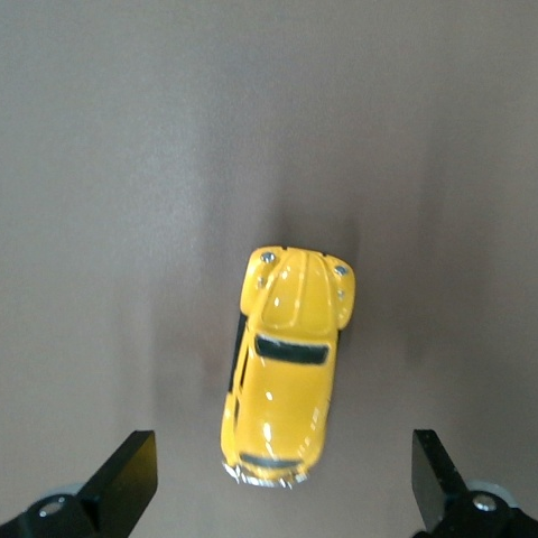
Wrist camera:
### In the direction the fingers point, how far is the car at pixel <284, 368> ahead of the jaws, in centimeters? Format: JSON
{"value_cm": 0.7}

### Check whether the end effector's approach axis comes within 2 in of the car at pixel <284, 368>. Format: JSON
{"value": true}

